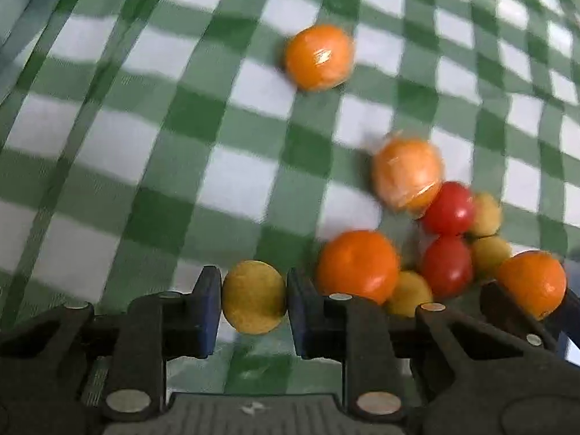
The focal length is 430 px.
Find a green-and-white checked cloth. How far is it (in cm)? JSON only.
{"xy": [103, 134], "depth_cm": 19.4}
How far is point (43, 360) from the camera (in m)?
0.065
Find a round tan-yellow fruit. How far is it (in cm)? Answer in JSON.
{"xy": [253, 302], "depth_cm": 13.4}
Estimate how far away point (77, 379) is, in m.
0.072
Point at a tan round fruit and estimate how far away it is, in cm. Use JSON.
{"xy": [489, 216], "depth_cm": 21.1}
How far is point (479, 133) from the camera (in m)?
0.247
